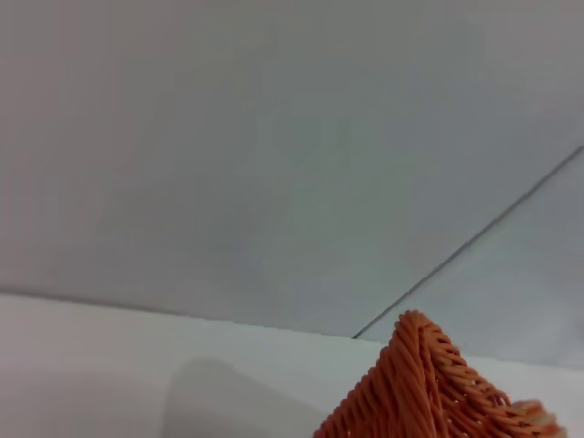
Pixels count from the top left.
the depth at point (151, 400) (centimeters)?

~30.7 centimeters

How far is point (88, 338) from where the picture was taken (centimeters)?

~30.8 centimeters

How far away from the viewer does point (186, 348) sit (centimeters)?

~34.7 centimeters

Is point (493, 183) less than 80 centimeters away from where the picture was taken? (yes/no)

yes

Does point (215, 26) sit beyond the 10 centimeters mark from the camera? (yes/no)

yes

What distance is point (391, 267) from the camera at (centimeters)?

~40.7 centimeters

